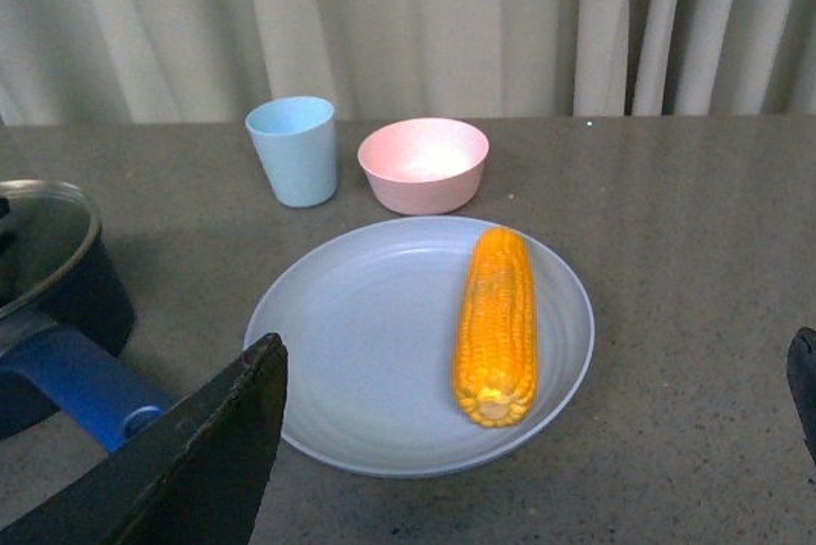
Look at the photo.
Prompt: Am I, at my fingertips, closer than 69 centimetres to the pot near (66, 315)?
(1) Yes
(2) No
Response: (1)

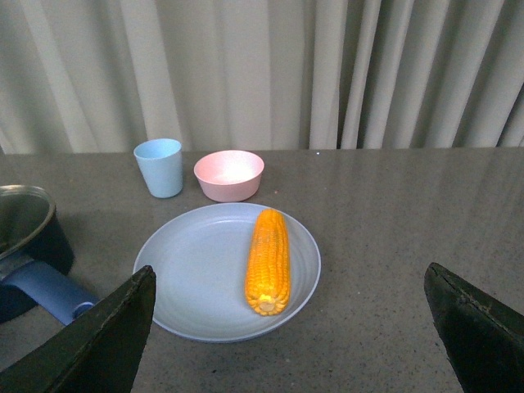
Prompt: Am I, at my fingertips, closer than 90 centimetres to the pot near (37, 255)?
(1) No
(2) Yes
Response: (2)

